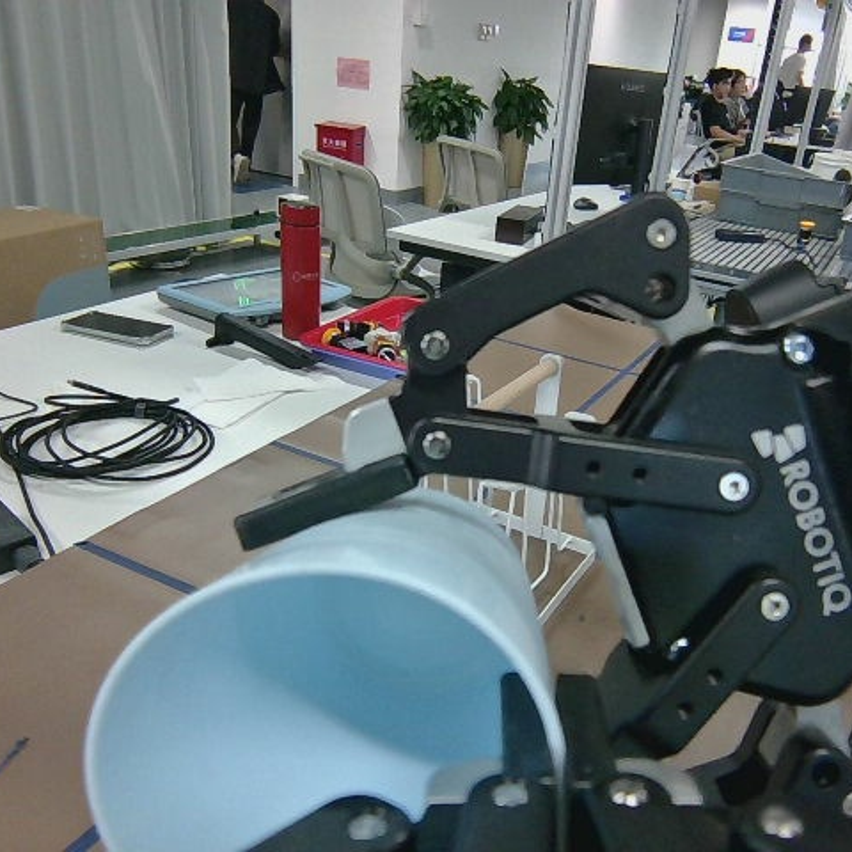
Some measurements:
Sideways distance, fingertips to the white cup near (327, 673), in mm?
52 mm left to line up with the white cup near (327, 673).

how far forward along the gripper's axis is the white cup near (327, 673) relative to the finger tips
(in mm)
Looks like 31 mm.

